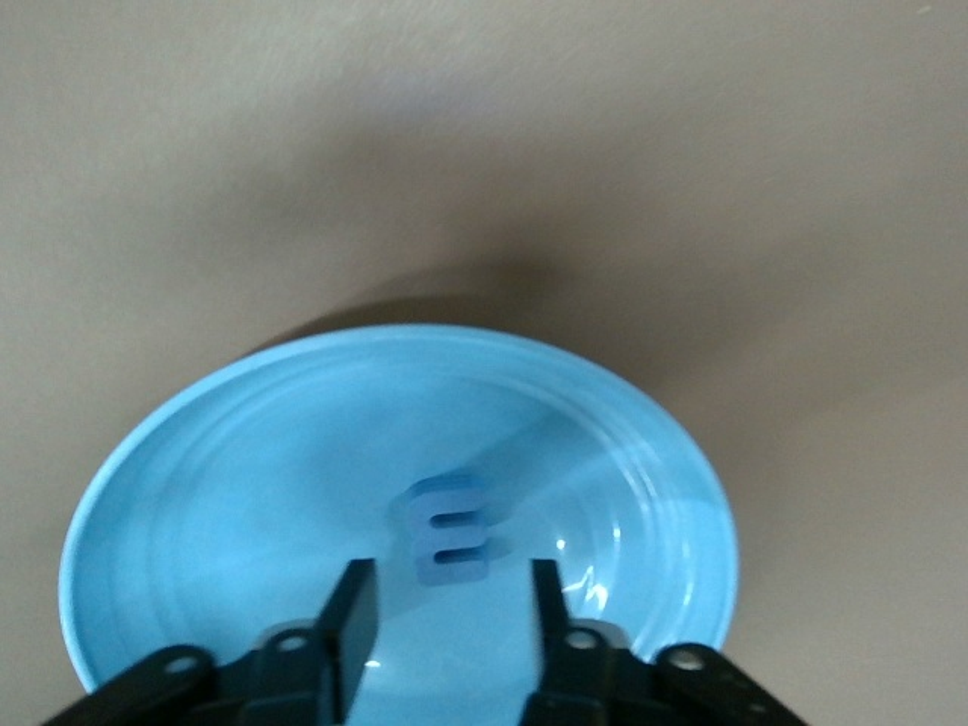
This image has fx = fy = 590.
[INFO] left/right shift for the blue plate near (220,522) (m): 0.071 left
[INFO] Cam view up-or-down from the tool axis for the blue plate: up
